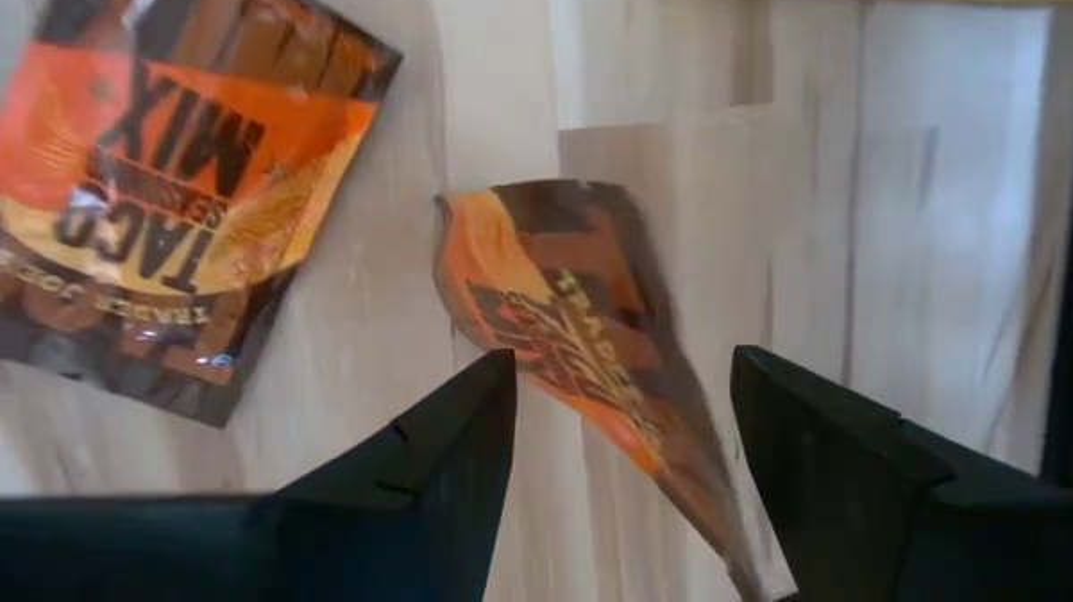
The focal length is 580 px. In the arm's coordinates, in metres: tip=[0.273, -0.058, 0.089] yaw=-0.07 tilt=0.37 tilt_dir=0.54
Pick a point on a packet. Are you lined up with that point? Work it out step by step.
Packet: pixel (197, 90)
Spot straight below the gripper: (514, 291)
Error right in the image ≈ -0.086 m
Error up in the image ≈ 0.060 m
Image right, in the arm's axes = (cos(yaw), sin(yaw)) = (cos(-0.07), sin(-0.07)) = (0.998, -0.070)
Image up, in the arm's axes = (-sin(yaw), cos(yaw)) = (0.070, 0.998)
Move = error right × image right + error up × image up = -0.086 × (0.998, -0.070) + 0.060 × (0.070, 0.998) = (-0.082, 0.066) m
New position = tip + move = (0.273, -0.058) + (-0.082, 0.066) = (0.191, 0.008) m
Distance to move = √((-0.082)² + 0.066²) = 0.105 m
Lined up (within 0.02 m)? 0.105 ≥ 0.02, so no
